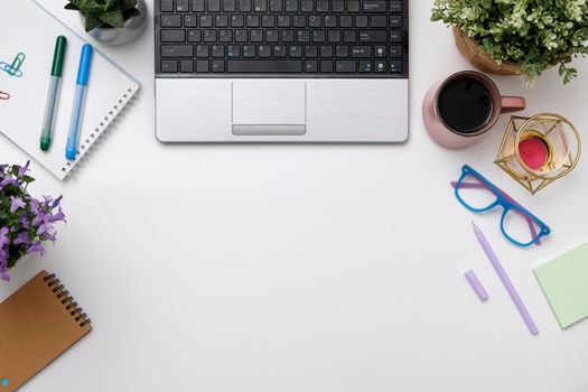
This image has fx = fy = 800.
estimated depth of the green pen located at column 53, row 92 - 0.93 m
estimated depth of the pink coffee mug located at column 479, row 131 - 0.90 m
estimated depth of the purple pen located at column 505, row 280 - 0.95 m
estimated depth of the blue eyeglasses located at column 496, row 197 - 0.95 m
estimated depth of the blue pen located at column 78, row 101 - 0.93 m
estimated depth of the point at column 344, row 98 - 0.93 m
